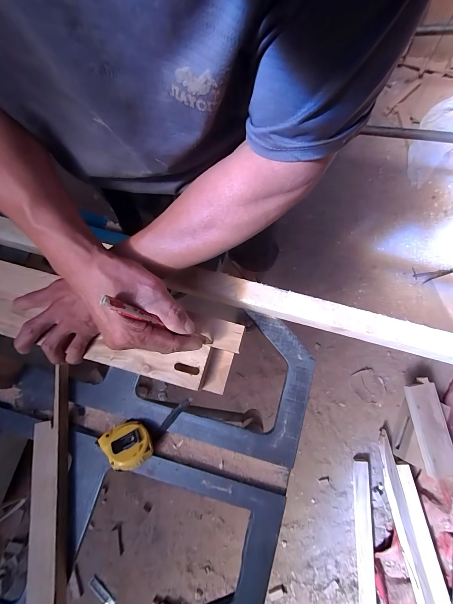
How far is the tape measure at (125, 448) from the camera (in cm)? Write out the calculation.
Edge pixels: (106, 458), (149, 433)
Physical size ≈ 6.6 cm
Size in pixels = sqrt((149 - 106)^2 + (458 - 433)^2) = 50 px
Focal length ≈ 270 px
Depth = focal length * physical size / size in pixels = 270 * 6.6 / 50 = 35.6 cm
